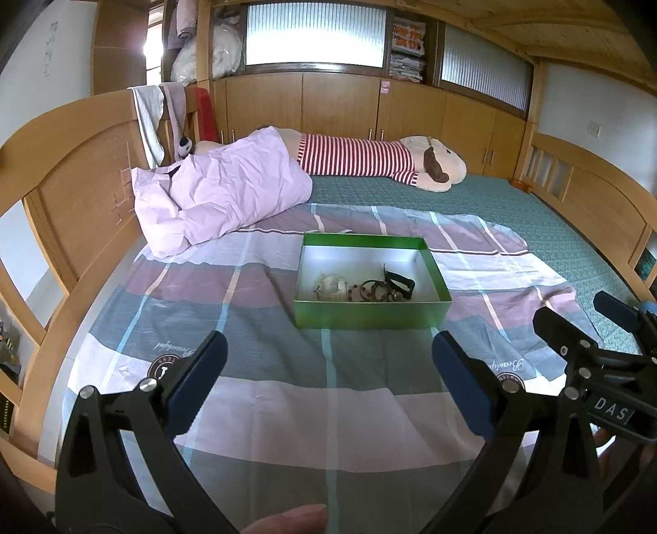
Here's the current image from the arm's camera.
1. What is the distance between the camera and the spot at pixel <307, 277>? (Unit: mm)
530 mm
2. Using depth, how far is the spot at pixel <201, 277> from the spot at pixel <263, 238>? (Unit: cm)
20.3 cm
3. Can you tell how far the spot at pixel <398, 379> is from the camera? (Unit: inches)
14.2 in
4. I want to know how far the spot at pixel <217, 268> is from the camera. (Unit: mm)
547 mm
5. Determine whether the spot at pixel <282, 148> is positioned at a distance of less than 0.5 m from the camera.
nope
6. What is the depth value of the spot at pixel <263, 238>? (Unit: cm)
65.3 cm
